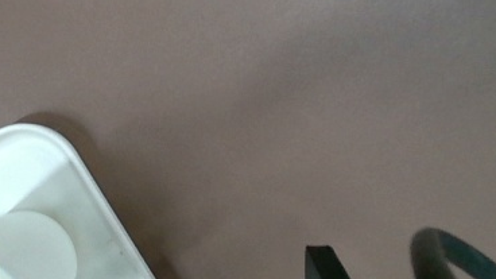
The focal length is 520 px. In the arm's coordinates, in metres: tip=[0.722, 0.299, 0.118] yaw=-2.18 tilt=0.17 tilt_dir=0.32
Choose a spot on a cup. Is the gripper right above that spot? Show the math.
Cup: pixel (37, 262)
Where the gripper would land: (194, 171)
Offset right in the image ≈ -0.071 m
Offset up in the image ≈ -0.034 m
Image right, in the arm's axes = (cos(yaw), sin(yaw)) = (cos(-2.18), sin(-2.18)) = (-0.572, -0.820)
Image up, in the arm's axes = (-sin(yaw), cos(yaw)) = (0.820, -0.572)
Move = offset right * image right + offset up * image up = -0.071 * (-0.572, -0.820) + (-0.034) * (0.820, -0.572) = (0.013, 0.078) m
Goal = tip + move = (0.722, 0.299) + (0.013, 0.078) = (0.735, 0.377) m
Distance to move = sqrt(0.013^2 + 0.078^2) = 0.079 m
Lined up (within 0.02 m)? 0.079 >= 0.02, so no
